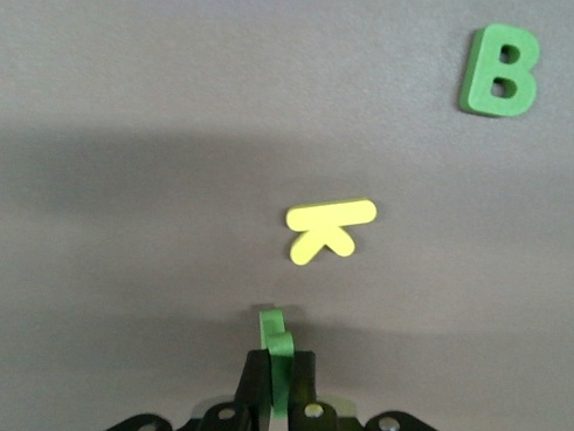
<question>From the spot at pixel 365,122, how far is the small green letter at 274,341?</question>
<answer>Approx. 8.7 centimetres.</answer>
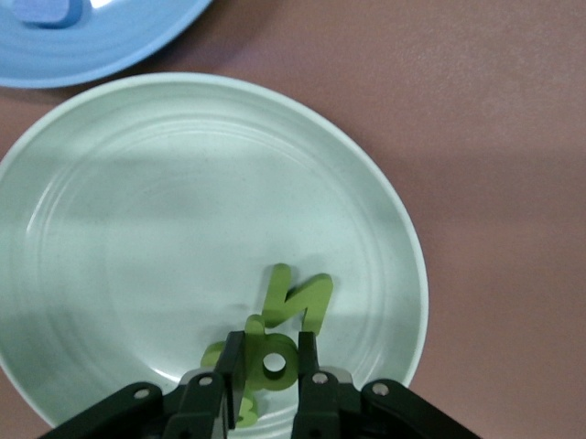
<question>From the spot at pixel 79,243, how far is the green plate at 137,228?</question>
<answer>Approx. 3.0 centimetres.</answer>
